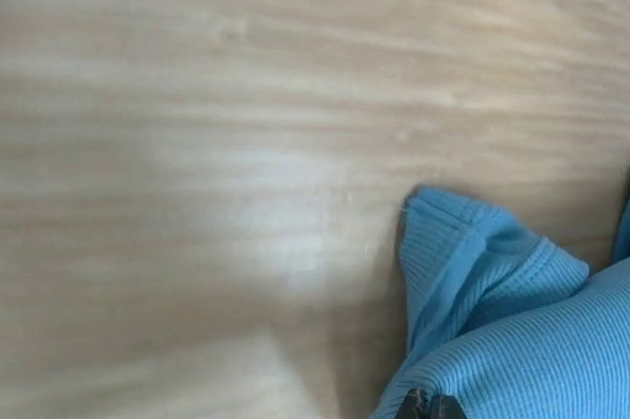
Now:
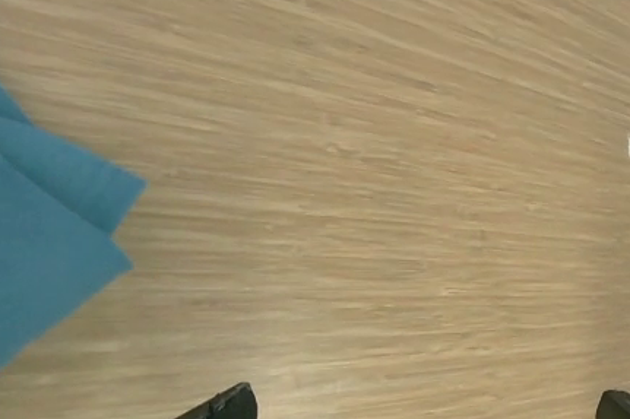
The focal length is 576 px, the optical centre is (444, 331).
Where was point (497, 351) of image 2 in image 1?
out of view
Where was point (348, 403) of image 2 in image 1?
hidden
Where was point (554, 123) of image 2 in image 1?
out of view
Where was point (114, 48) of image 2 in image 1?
out of view
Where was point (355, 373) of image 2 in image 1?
hidden
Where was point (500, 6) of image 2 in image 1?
out of view
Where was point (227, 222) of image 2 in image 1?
[335, 130]
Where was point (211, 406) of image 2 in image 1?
on the gripper
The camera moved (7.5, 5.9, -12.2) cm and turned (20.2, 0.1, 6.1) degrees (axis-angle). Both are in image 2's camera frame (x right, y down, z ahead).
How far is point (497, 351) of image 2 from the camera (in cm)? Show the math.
Match in image 1: out of view, so can't triangulate
Estimated depth ≈ 39.6 cm
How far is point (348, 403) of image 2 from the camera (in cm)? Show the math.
Match in image 1: hidden, so can't triangulate
Estimated depth ≈ 32.3 cm
